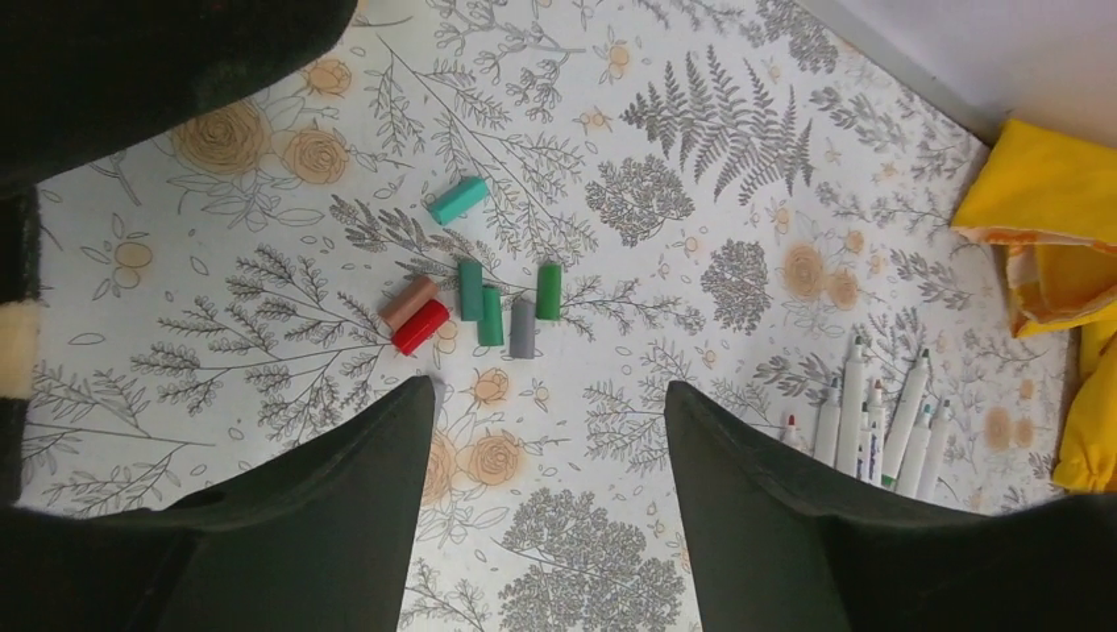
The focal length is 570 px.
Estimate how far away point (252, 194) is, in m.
0.26
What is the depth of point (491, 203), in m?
0.30
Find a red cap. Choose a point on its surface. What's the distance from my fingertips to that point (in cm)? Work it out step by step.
Where the fingertips would meet: pixel (553, 393), depth ≈ 14.9 cm
Red cap: pixel (432, 315), depth ≈ 28.1 cm
Forward = object depth - fingertip depth = 28.1 - 14.9 = 13.2 cm
Right of the fingertips ≈ -6.2 cm
Down from the fingertips ≈ -2.2 cm
Total distance = sqrt(forward^2 + right^2 + down^2) = sqrt(13.2^2 + (-6.2)^2 + (-2.2)^2) = 14.7 cm
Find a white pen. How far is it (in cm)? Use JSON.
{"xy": [921, 371], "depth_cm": 43.5}
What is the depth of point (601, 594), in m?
0.33
